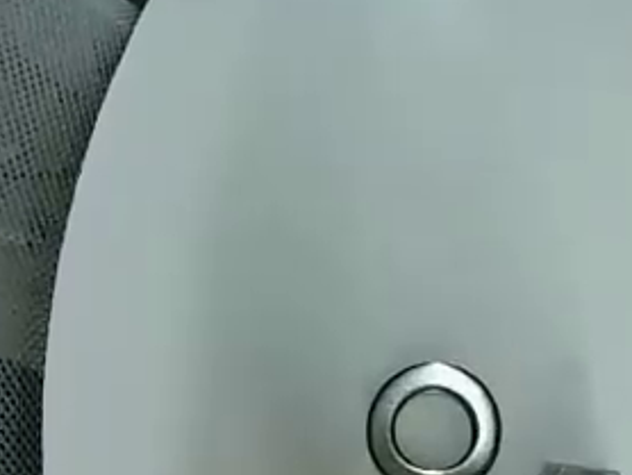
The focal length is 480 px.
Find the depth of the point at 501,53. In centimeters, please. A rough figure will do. Roughly 17 centimetres.
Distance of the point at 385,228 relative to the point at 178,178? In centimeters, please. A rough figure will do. Roughly 8 centimetres.
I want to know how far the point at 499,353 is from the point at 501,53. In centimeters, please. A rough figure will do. Roughly 12 centimetres.
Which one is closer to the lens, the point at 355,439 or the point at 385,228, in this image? The point at 355,439.
